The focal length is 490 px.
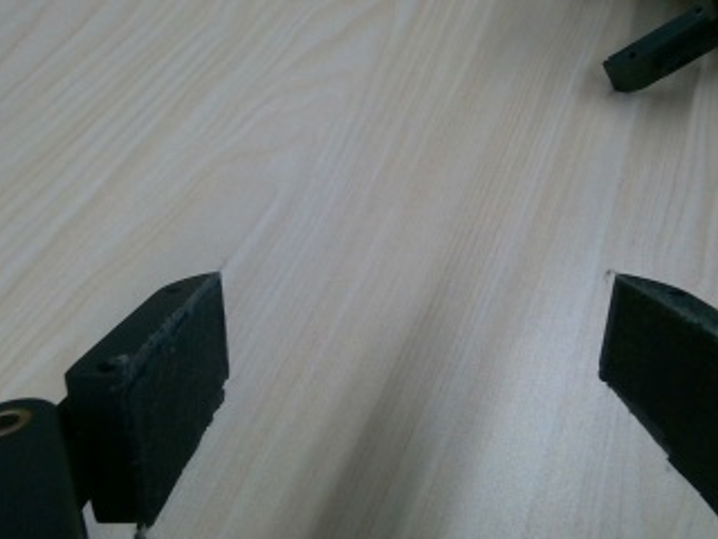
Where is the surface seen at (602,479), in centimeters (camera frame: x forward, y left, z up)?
(15.1, -7.7, -6.6)

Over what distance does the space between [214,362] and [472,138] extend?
15.8 centimetres

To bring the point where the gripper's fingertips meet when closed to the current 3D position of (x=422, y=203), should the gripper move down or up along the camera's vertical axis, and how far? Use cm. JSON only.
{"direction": "up", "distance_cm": 3.4}

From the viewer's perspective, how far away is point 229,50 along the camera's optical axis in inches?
8.80

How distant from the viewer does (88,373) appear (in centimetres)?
6.4

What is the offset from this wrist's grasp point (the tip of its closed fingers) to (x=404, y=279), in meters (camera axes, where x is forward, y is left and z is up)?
(0.064, -0.004, 0.004)

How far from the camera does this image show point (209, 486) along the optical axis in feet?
0.47

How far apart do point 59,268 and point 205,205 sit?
5.4 centimetres

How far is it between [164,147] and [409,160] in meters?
0.10

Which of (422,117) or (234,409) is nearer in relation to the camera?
(234,409)

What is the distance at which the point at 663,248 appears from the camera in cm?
19.0

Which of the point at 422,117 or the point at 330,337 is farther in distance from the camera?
the point at 422,117

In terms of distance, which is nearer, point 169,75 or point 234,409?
point 234,409

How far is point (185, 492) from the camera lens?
0.14 meters

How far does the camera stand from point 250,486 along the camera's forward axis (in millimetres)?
145

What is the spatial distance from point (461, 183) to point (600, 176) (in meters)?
0.06

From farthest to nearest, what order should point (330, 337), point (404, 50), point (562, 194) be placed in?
1. point (404, 50)
2. point (562, 194)
3. point (330, 337)

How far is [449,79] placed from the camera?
22.4 cm

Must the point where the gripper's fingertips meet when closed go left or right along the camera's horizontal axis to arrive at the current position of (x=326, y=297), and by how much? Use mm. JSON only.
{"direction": "left", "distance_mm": 24}

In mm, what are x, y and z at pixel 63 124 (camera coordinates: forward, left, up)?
(199, 119, 58)

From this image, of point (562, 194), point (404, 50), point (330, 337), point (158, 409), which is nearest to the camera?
point (158, 409)

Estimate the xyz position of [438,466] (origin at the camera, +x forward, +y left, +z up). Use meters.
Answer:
(0.150, -0.025, -0.061)

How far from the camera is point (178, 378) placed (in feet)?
0.25

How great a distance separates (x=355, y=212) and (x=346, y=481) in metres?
0.10

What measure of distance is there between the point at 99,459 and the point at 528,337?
0.14 meters

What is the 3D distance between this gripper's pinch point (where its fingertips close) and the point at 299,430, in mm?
66

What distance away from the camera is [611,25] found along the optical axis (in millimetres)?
249
